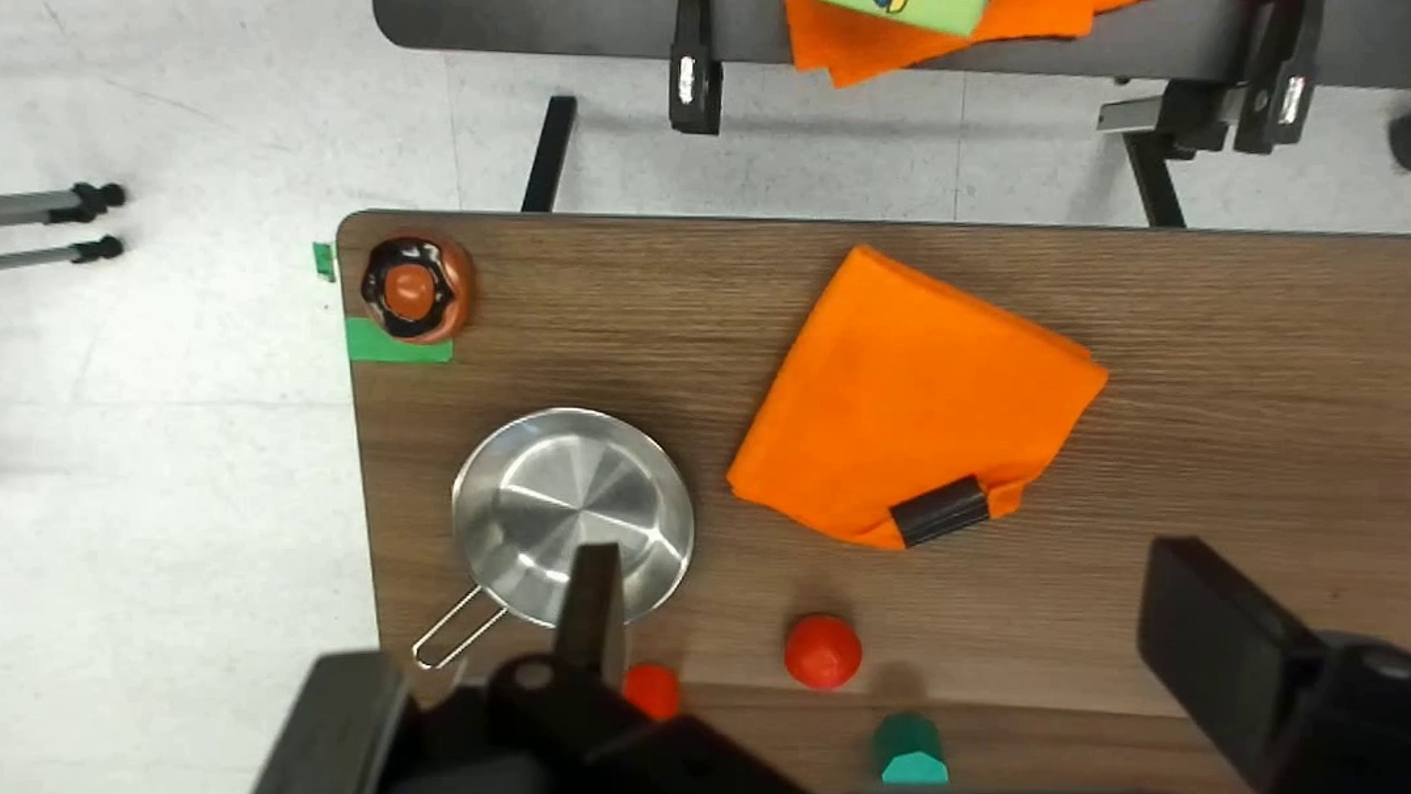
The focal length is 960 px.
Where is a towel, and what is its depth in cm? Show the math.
Position in the image: (918, 394)
Edges: (784, 359), (1031, 482)
Size in the image = √((1031 - 784)² + (482 - 359)²) = 276 px
True size ≈ 15.8 cm
Distance = focal length × true size / size in the image = 960 × 15.8 / 276 = 55.0 cm
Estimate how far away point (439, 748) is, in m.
0.109
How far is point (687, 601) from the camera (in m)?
0.601
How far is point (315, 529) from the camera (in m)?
1.385
